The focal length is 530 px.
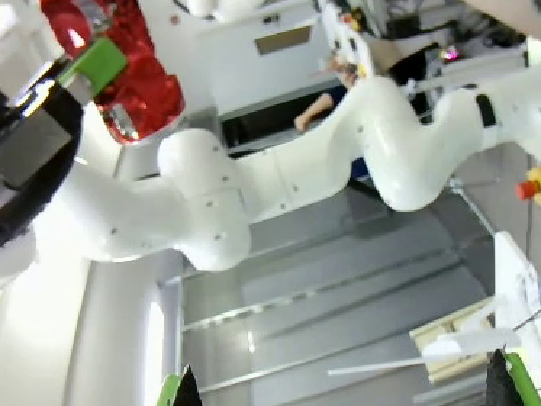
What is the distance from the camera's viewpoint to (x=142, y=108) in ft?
1.045

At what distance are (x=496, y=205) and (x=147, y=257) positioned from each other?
2.646m

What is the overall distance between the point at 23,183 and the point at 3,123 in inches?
2.24

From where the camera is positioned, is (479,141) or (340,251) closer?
(479,141)

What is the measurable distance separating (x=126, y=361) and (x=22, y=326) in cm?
96.4

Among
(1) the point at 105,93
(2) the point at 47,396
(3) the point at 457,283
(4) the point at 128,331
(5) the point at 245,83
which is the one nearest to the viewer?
(1) the point at 105,93

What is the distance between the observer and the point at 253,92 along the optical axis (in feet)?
19.844

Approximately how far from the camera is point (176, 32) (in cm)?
661.0

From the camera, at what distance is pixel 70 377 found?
2400 mm

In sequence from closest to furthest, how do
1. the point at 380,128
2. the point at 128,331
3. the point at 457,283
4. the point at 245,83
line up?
the point at 380,128 → the point at 128,331 → the point at 457,283 → the point at 245,83

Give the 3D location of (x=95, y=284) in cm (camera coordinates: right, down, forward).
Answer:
(-106.1, 47.6, 305.3)

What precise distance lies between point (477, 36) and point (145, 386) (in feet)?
9.162

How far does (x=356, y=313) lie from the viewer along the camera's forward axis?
146.41 inches

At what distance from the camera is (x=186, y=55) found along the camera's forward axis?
6.816 metres

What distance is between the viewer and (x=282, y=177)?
79.2 centimetres

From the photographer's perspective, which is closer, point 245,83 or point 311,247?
point 311,247

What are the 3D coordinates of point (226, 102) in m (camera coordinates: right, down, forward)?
(-0.518, -1.174, 6.119)

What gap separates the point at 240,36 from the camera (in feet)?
19.019

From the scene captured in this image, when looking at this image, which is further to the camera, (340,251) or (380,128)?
(340,251)

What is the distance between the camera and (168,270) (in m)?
4.193

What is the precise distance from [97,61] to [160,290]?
3870mm

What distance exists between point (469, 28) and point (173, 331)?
276.0cm

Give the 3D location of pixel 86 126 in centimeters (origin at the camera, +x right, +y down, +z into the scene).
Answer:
(-137.8, -57.5, 378.9)
